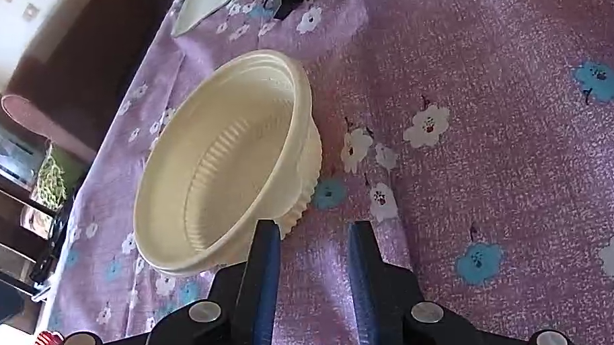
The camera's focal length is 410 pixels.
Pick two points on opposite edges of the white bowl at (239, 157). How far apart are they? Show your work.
Physical span ≈ 12.8 cm
Opposite edges: (172, 273), (298, 63)
Span in the image = √((298 - 172)² + (273 - 63)²) = 245 px
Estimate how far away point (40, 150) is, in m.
2.92
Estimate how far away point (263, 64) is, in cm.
25.2
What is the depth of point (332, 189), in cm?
21.9
